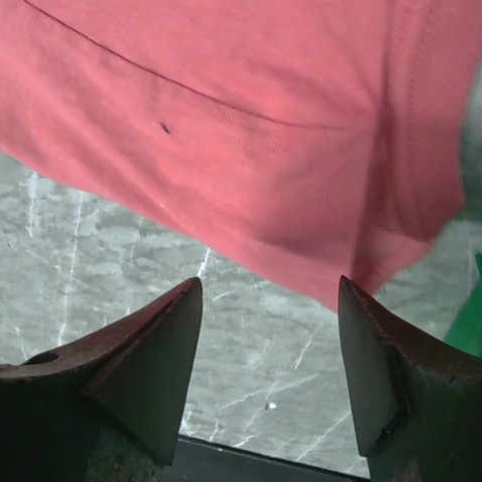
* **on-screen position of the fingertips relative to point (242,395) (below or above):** above
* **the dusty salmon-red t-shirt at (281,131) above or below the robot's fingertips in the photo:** above
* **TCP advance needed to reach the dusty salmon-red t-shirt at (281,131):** 5.9 centimetres
